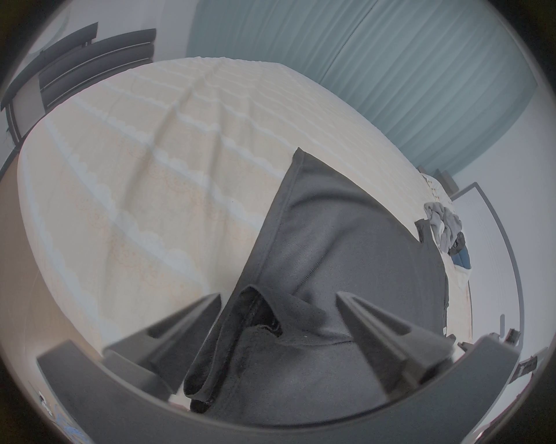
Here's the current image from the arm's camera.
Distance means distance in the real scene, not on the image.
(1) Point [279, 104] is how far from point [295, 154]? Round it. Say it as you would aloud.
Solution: nineteen centimetres
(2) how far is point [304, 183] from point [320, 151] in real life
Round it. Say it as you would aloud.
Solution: twelve centimetres
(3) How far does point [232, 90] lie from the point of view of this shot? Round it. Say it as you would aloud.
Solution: twenty-five centimetres
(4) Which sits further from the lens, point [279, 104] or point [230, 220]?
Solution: point [279, 104]
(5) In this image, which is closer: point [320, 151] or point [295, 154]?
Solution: point [295, 154]
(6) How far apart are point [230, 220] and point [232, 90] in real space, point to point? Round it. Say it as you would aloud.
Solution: thirty-one centimetres
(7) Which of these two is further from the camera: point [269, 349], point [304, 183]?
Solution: point [304, 183]
